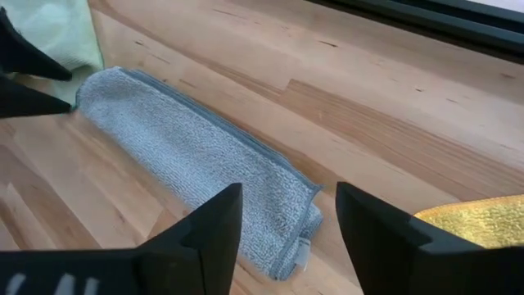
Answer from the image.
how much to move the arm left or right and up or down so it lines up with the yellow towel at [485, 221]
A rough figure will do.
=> 13 cm right and 4 cm down
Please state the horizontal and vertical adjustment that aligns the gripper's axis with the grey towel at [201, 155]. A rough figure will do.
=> 7 cm left and 4 cm down
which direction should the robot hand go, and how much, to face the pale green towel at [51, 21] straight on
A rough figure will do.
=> 30 cm left and 9 cm up
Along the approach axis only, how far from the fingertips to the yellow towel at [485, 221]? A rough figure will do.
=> ~4 cm
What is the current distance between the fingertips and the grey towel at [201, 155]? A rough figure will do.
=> ~16 cm
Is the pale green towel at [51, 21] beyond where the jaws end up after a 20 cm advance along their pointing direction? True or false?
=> true
